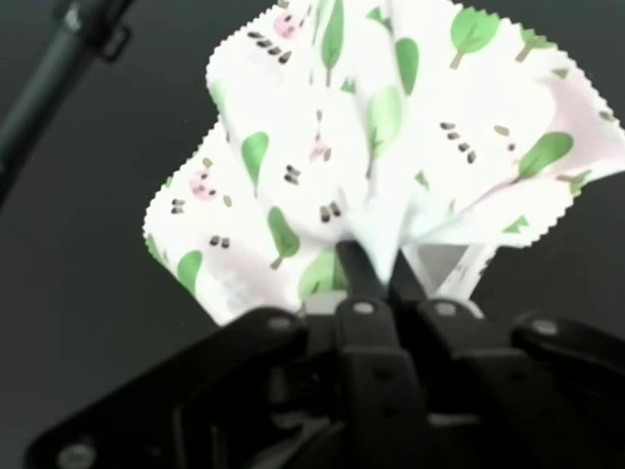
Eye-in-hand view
**Give me the depth of the cloth at x=301, y=138. [centimetres] No need to be exact. Return JSON.**
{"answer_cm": 18}

**Quick one: depth of the spot at x=2, y=252? [centimetres] No need to be exact. Return JSON.**
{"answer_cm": 41}

**Which one is more in the foreground, the spot at x=386, y=449 or the spot at x=565, y=132? Return JSON.**
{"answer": "spot at x=386, y=449"}

**Does the camera see the spot at x=217, y=205 at a greater distance than the spot at x=293, y=455? Return JSON.**
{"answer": true}

**How much distance separates the camera from the spot at x=379, y=439? [centimetres] No need to be exact. Return JSON.**
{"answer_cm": 8}

